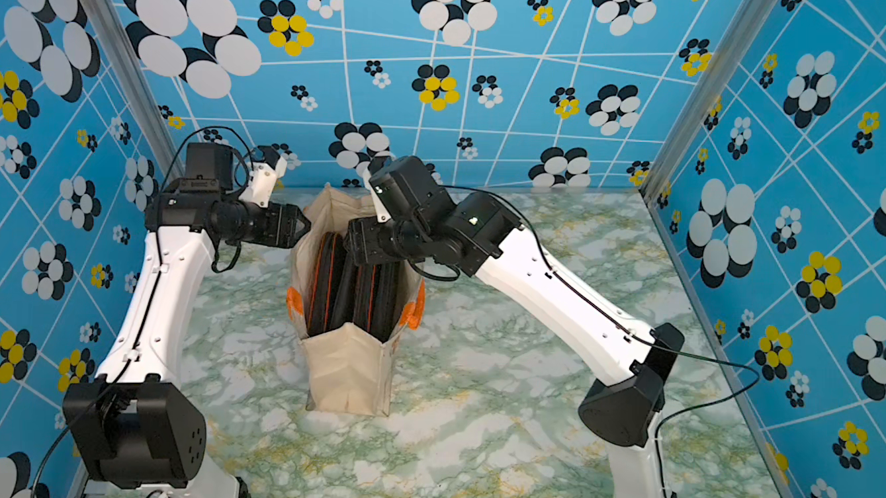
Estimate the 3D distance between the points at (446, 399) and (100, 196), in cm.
75.1
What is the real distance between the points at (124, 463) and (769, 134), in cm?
110.6
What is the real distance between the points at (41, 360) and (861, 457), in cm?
125.4
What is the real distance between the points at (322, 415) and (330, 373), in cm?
13.0
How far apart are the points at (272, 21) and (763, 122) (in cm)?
93.8
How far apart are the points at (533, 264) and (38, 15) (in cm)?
82.5
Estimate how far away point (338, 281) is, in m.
0.859
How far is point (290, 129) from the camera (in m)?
1.140
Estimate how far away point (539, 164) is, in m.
1.219
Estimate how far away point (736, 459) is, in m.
0.826
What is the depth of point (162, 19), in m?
0.926
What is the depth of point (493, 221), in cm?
52.3
